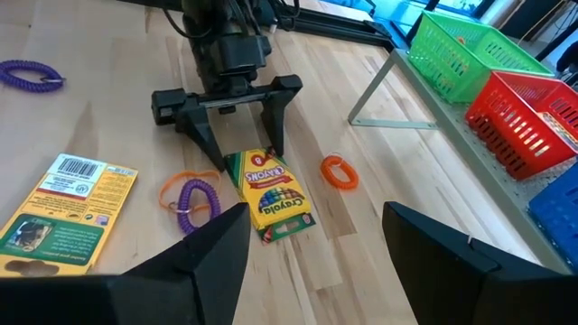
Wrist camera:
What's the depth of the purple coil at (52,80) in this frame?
32.4 cm
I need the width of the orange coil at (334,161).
5.5 cm
